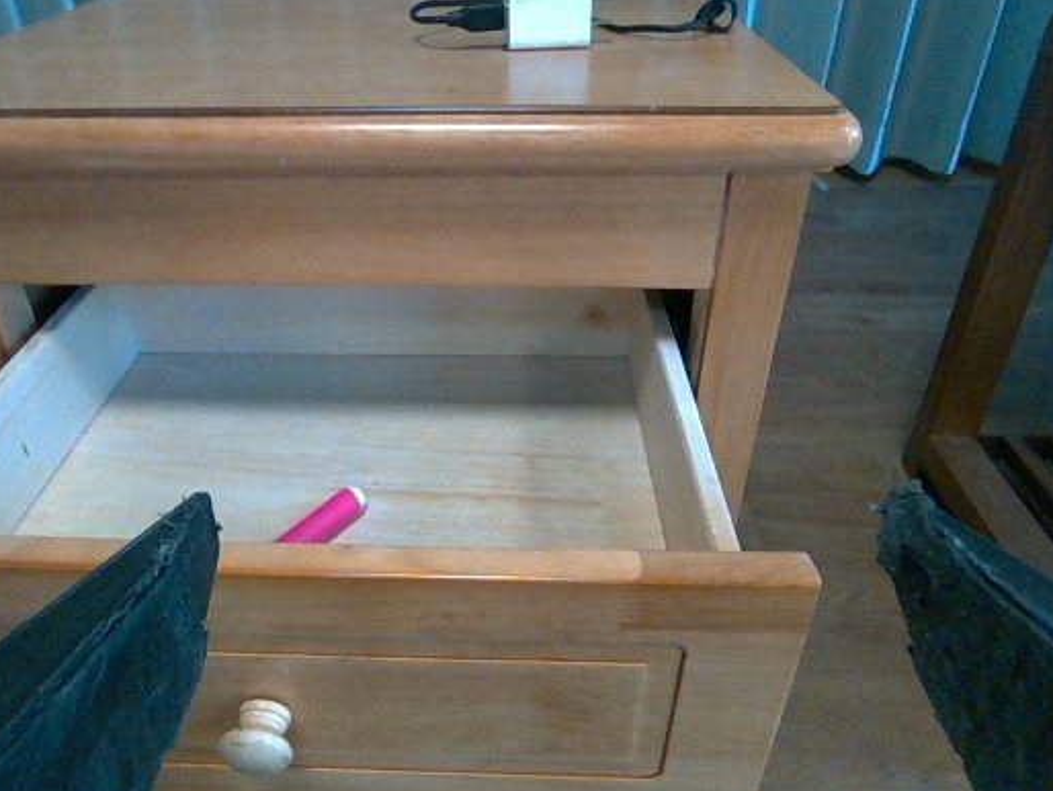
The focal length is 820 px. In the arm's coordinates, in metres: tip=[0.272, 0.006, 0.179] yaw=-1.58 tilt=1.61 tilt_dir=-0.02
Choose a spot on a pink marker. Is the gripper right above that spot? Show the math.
Pink marker: at (322, 517)
Where the gripper would land: below the picture
Gap right in the picture ≈ -0.088 m
Gap up in the picture ≈ 0.238 m
Picture right, in the arm's axes = (cos(yaw), sin(yaw)) = (cos(-1.58), sin(-1.58)) = (-0.009, -1.000)
Picture up, in the arm's axes = (-sin(yaw), cos(yaw)) = (1.000, -0.009)
Move = gap right × picture right + gap up × picture up = -0.088 × (-0.009, -1.000) + 0.238 × (1.000, -0.009) = (0.239, 0.086) m
Target = tip + move = (0.272, 0.006) + (0.239, 0.086) = (0.511, 0.092) m
Distance to move = √(0.239² + 0.086²) = 0.254 m
Lined up (within 0.02 m)? 0.254 ≥ 0.02, so no
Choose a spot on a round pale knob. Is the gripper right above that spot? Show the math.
Round pale knob: at (259, 736)
Where the gripper would land: below the picture
Gap right in the picture ≈ -0.086 m
Gap up in the picture ≈ 0.102 m
Picture right, in the arm's axes = (cos(yaw), sin(yaw)) = (cos(-1.58), sin(-1.58)) = (-0.009, -1.000)
Picture up, in the arm's axes = (-sin(yaw), cos(yaw)) = (1.000, -0.009)
Move = gap right × picture right + gap up × picture up = -0.086 × (-0.009, -1.000) + 0.102 × (1.000, -0.009) = (0.103, 0.085) m
Target = tip + move = (0.272, 0.006) + (0.103, 0.085) = (0.375, 0.091) m
Distance to move = √(0.103² + 0.085²) = 0.134 m
Lined up (within 0.02 m)? 0.134 ≥ 0.02, so no
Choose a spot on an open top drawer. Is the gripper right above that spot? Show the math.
Open top drawer: at (695, 447)
Where the gripper would land: below the picture
Gap right in the picture ≈ 0.086 m
Gap up in the picture ≈ 0.214 m
Picture right, in the arm's axes = (cos(yaw), sin(yaw)) = (cos(-1.58), sin(-1.58)) = (-0.009, -1.000)
Picture up, in the arm's axes = (-sin(yaw), cos(yaw)) = (1.000, -0.009)
Move = gap right × picture right + gap up × picture up = 0.086 × (-0.009, -1.000) + 0.214 × (1.000, -0.009) = (0.213, -0.088) m
Target = tip + move = (0.272, 0.006) + (0.213, -0.088) = (0.485, -0.082) m
Distance to move = √(0.213² + (-0.088)²) = 0.230 m
Lined up (within 0.02 m)? 0.230 ≥ 0.02, so no
